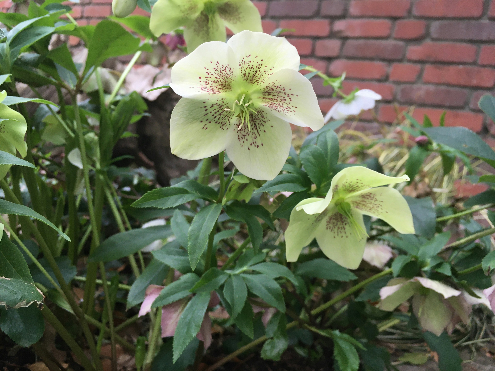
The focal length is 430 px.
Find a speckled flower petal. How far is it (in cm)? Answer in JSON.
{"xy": [360, 180], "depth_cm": 21.1}
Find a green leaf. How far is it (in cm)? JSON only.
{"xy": [128, 242], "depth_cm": 26.5}
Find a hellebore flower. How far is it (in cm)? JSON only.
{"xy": [241, 103], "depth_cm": 19.4}
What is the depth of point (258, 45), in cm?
18.6
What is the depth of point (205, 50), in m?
0.183
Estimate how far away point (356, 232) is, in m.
0.223
